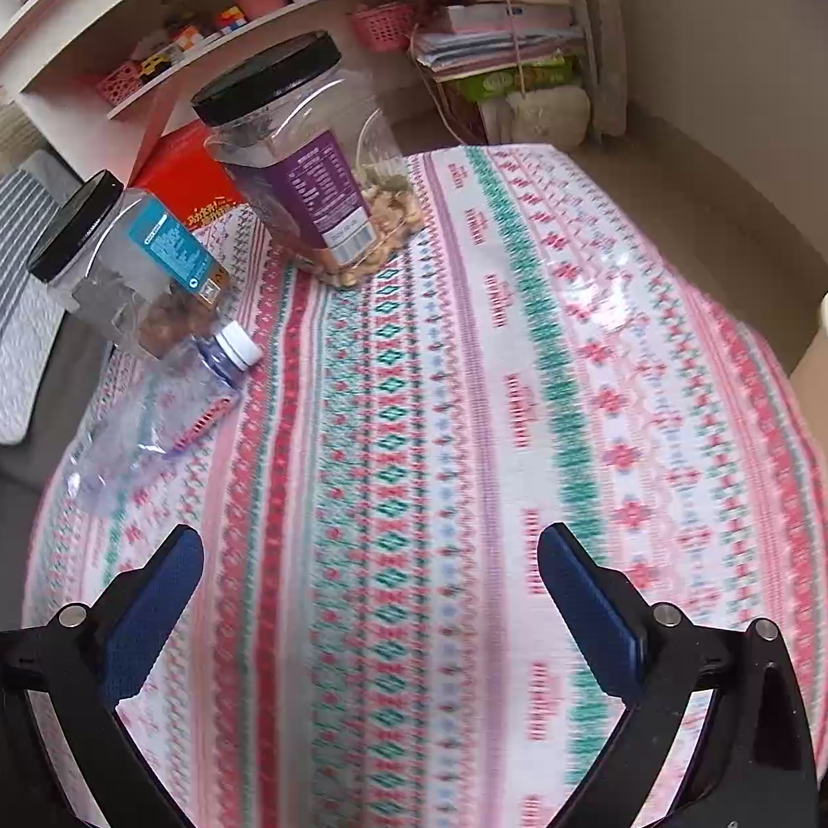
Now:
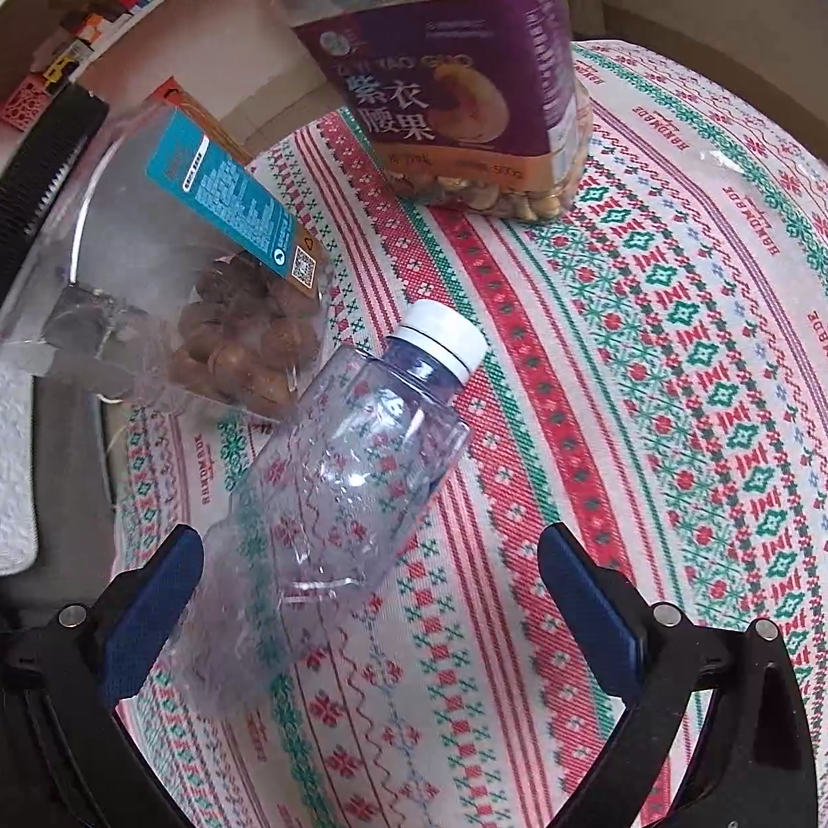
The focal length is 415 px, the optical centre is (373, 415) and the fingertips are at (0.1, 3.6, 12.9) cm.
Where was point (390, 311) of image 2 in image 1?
[244, 326]
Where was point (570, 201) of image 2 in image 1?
[369, 277]
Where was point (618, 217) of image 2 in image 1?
[388, 291]
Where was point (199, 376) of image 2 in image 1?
[146, 340]
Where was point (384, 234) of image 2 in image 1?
[265, 281]
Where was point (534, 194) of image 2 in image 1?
[331, 271]
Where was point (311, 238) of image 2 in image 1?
[224, 274]
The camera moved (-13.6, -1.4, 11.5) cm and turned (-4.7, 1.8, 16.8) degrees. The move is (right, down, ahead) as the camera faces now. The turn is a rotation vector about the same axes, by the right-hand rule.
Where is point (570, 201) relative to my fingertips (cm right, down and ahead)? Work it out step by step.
Match in image 1: (369, 277)
Lens distortion: too large to triangulate
Depth: about 15.6 cm
Right of the camera: about 9.0 cm
Down from the camera: about -9.8 cm
From the fingertips = (right, down, depth) - fingertips = (9.0, -9.8, 15.6) - (0.1, 3.6, 12.9) = (8.9, -13.4, 2.7) cm
Between the fingers? no
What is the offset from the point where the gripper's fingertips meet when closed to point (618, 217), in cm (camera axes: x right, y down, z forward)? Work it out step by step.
Match in image 1: (388, 291)
Lens distortion: too large to triangulate
Depth: about 14.6 cm
Right of the camera: about 11.0 cm
Down from the camera: about -8.9 cm
From the fingertips = (right, down, depth) - fingertips = (11.0, -8.9, 14.6) - (0.1, 3.6, 12.9) = (10.9, -12.5, 1.7) cm
Between the fingers? no
